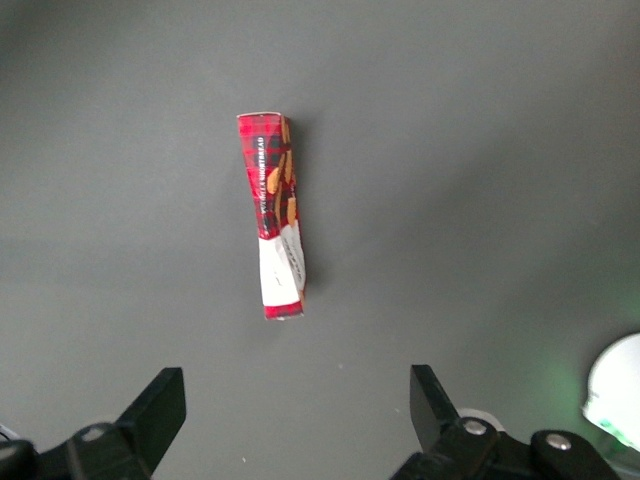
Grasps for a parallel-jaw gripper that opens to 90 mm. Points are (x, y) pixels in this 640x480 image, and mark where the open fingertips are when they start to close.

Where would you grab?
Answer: [[240, 241], [298, 202]]

